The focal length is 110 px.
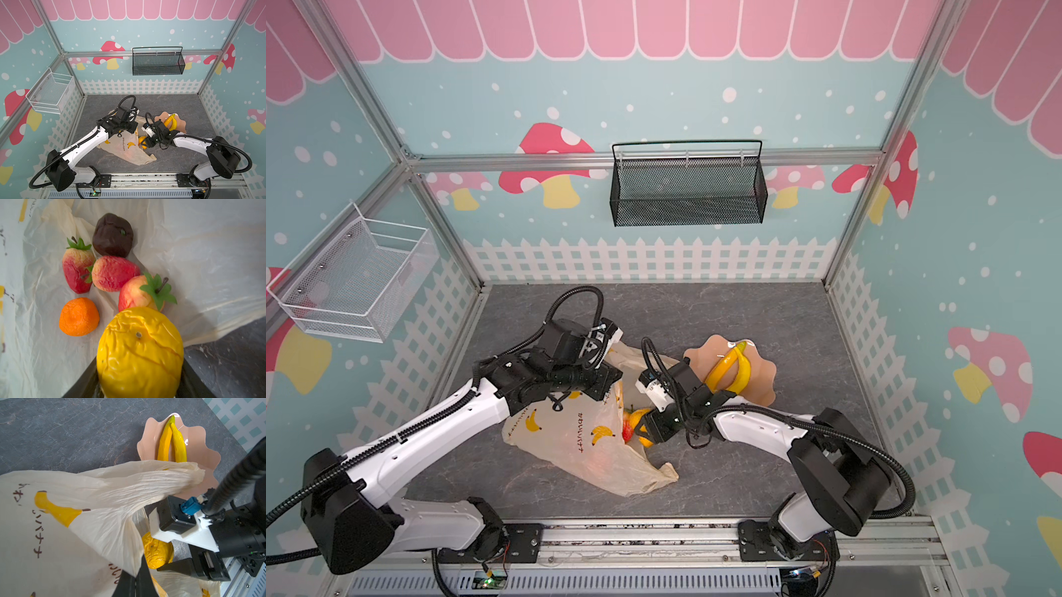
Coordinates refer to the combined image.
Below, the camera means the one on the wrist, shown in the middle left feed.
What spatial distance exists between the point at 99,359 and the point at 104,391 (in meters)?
0.017

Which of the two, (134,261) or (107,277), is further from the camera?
(134,261)

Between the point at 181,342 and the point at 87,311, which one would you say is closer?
the point at 181,342

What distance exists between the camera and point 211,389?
12.1 cm

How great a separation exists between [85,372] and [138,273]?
0.398ft

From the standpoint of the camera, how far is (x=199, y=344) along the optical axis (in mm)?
132

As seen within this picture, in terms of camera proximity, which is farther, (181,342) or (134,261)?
(134,261)

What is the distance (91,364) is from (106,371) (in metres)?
0.020

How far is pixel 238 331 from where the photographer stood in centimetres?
11.6

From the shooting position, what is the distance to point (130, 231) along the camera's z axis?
0.171 m

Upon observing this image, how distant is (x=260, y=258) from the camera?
0.112 meters

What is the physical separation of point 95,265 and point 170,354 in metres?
0.139

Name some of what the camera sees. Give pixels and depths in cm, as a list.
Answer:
- dark brown round fruit (111, 235): 15.9 cm
- orange tangerine (80, 317): 17.5 cm

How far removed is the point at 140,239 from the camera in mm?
184

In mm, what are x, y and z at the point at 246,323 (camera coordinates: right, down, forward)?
(123, 25, 113)

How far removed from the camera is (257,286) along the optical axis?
112mm

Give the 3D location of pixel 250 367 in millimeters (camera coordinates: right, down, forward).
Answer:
(120, 66, 109)

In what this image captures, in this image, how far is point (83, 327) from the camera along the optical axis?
17.6 centimetres
